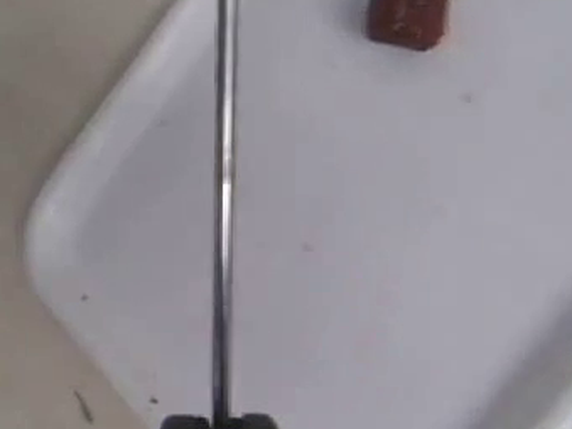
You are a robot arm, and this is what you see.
What's the camera depth reading for pixel [134, 44]? I need it in m. Just the number.
0.333
Looking at this photo, what's the depth of pixel [140, 215]? I need it in m. Just the number.
0.298
Report the depth value at pixel [375, 240]. I need it in m. Just the number.
0.253
Which is further into the scene, pixel [167, 331] or pixel [493, 338]?
pixel [167, 331]
how far away is pixel [186, 350] from the camera in this shot
I need it in m. Just the number.
0.271
What's the z-distance of pixel [127, 382] from the camera? I need it in m. Just the number.
0.274
How far apart are pixel [167, 331] and pixel [127, 382] in real space, point to point? I need it in m. Just the number.
0.022
